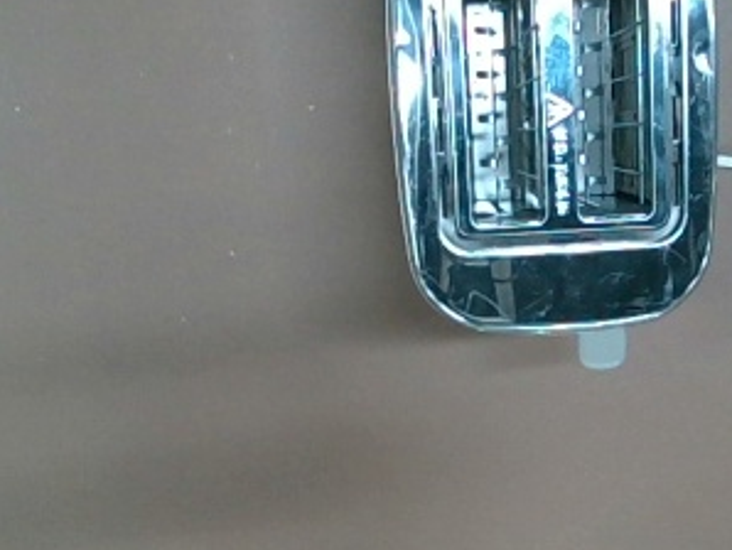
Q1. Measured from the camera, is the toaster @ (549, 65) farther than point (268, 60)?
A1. no

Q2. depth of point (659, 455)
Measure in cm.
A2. 64.9

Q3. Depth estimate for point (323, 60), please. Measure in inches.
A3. 24.7

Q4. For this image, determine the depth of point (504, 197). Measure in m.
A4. 0.500

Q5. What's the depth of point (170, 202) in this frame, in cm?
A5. 64.7

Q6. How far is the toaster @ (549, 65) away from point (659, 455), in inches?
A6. 12.9

